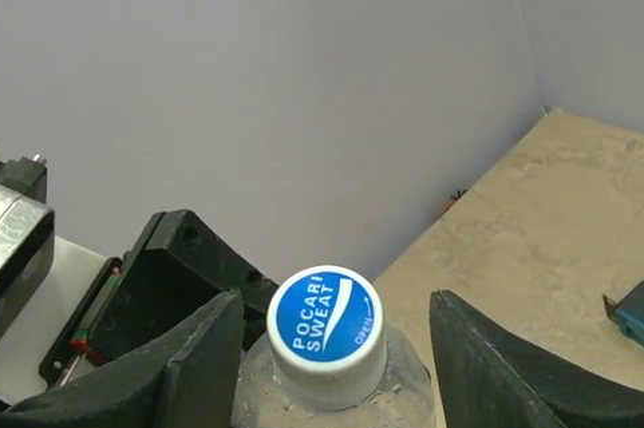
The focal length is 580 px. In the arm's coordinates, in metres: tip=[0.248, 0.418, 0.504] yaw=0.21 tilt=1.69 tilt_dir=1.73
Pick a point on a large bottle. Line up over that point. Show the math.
Large bottle: at (332, 407)
Spot straight below the gripper: (335, 308)
Error right in the picture ≈ -0.011 m
Error up in the picture ≈ -0.012 m
Picture right, in the arm's axes = (cos(yaw), sin(yaw)) = (cos(0.21), sin(0.21)) = (0.978, 0.208)
Picture up, in the arm's axes = (-sin(yaw), cos(yaw)) = (-0.208, 0.978)
Move = error right · picture right + error up · picture up = -0.011 · (0.978, 0.208) + (-0.012) · (-0.208, 0.978) = (-0.008, -0.014) m
Goal = tip + move = (0.248, 0.418) + (-0.008, -0.014) = (0.240, 0.404) m
Length of the move = √((-0.008)² + (-0.014)²) = 0.016 m
Lined up before moving (within 0.02 m)? 0.016 < 0.02, so yes
